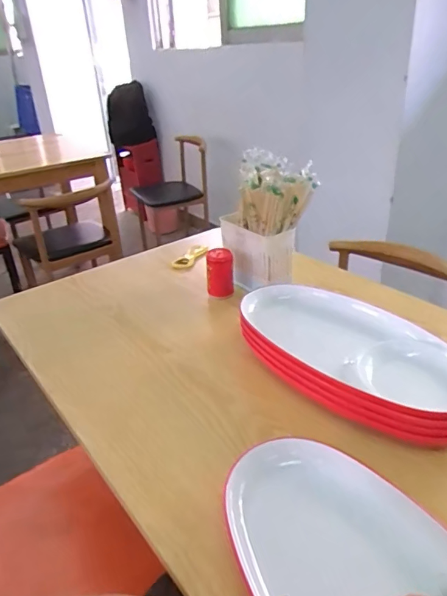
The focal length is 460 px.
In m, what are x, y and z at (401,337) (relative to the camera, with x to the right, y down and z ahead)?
(0.231, 0.051, 0.595)

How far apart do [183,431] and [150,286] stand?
1.274ft

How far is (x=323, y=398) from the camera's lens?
0.561 meters

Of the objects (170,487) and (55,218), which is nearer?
(170,487)

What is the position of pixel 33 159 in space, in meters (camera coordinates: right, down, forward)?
(-0.718, -0.522, 1.742)

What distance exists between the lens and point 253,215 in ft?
2.527

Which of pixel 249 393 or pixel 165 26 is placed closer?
pixel 249 393

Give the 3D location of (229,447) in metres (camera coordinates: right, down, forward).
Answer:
(0.007, 0.177, 0.547)

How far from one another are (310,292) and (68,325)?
1.372 ft

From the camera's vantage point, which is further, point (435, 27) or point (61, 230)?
point (61, 230)

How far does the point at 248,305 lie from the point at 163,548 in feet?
1.143

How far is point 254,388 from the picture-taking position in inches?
24.76

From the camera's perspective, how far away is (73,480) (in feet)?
2.796

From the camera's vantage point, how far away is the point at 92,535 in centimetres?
78.4

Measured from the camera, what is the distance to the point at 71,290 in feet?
2.997

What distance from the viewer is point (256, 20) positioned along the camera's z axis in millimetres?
2415

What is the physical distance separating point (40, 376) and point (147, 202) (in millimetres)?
1844

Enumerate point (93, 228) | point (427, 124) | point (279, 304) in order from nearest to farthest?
point (279, 304) < point (427, 124) < point (93, 228)

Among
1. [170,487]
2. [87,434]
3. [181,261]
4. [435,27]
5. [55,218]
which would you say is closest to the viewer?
[170,487]

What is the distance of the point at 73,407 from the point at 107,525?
298 millimetres

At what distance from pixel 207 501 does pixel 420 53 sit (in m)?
1.312

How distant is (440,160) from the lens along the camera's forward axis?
142.9 centimetres

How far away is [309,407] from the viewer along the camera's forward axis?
0.579m
